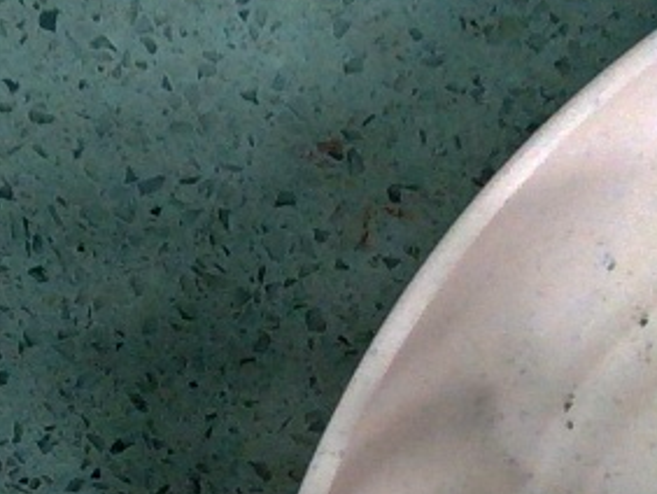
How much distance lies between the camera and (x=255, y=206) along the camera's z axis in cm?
12.9

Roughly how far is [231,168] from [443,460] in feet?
0.157

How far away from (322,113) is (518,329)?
3.9 cm

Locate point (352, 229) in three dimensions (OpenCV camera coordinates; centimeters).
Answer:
(0.3, -0.2, 13.0)

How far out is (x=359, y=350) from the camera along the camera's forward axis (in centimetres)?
12.9

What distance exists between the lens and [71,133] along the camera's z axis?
4.98 inches

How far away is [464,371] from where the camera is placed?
0.394ft

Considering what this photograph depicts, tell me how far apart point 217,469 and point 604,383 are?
52 millimetres

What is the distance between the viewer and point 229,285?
12.7cm

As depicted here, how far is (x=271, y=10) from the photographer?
133 millimetres

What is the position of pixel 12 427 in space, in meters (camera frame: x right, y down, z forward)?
(-0.042, 0.024, 0.120)

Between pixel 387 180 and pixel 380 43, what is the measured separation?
0.75 inches

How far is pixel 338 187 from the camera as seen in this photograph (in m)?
0.131

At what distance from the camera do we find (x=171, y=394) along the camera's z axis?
0.405 feet

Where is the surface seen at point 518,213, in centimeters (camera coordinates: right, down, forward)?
(2.0, -0.3, 10.6)

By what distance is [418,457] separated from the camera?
0.117 meters

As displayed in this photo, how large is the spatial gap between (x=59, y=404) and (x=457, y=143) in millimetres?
65
